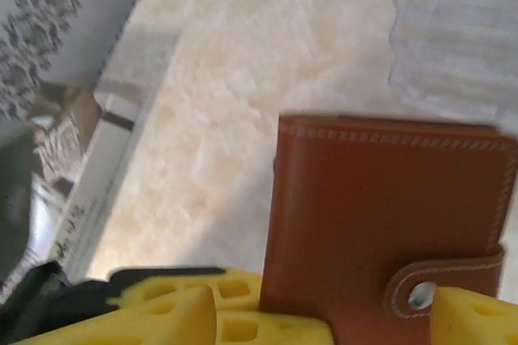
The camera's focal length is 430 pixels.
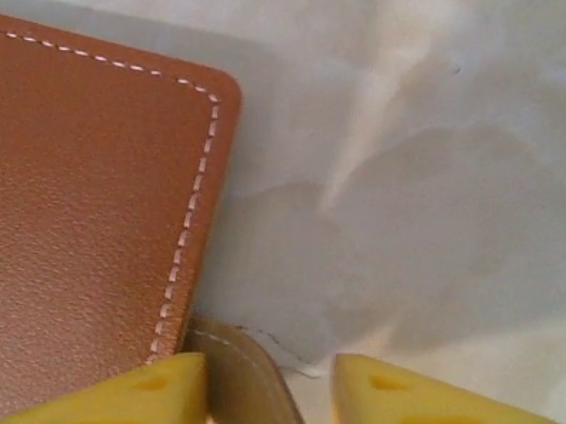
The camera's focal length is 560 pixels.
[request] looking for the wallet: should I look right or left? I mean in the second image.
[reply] left
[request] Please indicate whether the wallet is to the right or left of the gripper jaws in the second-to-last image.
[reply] right
